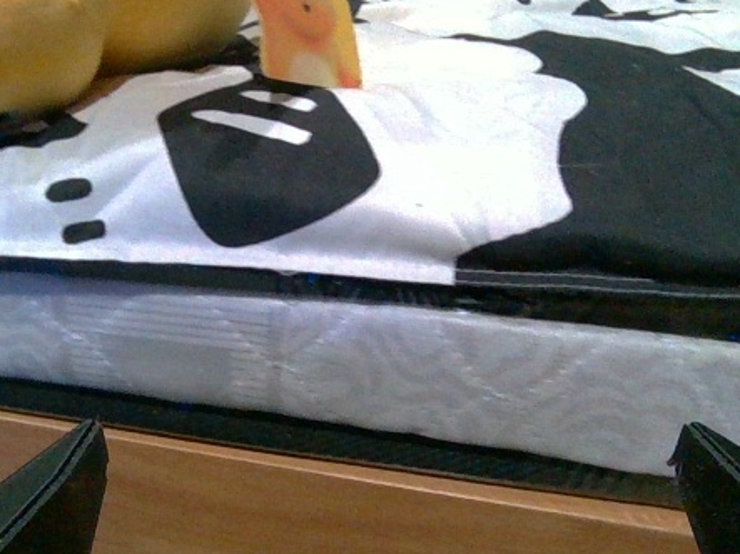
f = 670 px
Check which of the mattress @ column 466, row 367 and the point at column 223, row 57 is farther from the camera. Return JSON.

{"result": "point at column 223, row 57"}

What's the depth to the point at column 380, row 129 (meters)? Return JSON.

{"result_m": 0.23}

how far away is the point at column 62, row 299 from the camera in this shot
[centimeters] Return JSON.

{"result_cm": 23}

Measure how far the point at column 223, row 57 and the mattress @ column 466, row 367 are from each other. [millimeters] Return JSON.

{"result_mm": 188}

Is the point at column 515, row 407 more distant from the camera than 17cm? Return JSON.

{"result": true}

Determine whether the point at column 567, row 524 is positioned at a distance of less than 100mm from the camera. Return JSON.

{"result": false}

